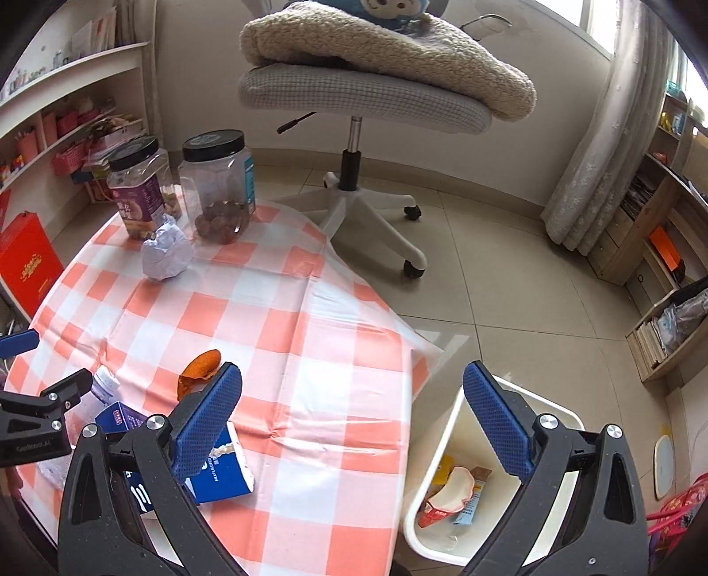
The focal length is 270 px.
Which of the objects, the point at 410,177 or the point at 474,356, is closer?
the point at 474,356

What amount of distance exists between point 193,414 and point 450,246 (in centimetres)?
94.7

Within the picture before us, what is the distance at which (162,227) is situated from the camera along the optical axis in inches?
11.76

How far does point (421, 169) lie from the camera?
1142mm

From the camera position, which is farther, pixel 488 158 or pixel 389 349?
pixel 488 158

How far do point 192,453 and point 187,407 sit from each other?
0.017 meters

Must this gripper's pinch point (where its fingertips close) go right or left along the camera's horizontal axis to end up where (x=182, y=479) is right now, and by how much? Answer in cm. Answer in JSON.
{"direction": "left", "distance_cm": 5.1}

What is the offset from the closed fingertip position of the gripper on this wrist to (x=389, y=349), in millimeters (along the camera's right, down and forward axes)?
(40, 33, 183)

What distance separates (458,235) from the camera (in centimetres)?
97.3

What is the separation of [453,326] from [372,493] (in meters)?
0.548

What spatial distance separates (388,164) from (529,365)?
995mm

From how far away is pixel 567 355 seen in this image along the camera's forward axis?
0.658m

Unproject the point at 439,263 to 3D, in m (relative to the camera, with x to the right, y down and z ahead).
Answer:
(0.273, -0.082, 0.839)

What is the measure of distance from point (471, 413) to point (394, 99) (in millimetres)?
467

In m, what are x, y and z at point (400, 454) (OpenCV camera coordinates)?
(0.046, 0.161, 0.230)

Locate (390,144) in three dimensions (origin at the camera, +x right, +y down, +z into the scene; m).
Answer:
(0.160, -0.640, 1.081)

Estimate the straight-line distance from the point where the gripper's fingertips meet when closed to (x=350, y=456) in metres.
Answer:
0.154

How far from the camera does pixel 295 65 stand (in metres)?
0.340

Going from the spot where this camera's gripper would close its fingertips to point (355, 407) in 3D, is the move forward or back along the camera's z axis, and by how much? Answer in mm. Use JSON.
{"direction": "forward", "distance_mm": 129}

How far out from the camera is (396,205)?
0.909m

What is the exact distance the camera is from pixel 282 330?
30.7cm

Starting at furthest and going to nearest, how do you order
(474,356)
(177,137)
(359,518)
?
(177,137), (474,356), (359,518)

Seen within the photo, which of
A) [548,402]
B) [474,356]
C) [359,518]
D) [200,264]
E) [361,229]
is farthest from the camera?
[361,229]

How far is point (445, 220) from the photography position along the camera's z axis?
3.375 ft

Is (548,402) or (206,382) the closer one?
(206,382)

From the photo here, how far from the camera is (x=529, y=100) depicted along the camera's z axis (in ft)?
1.143

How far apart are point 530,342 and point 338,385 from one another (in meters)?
0.675
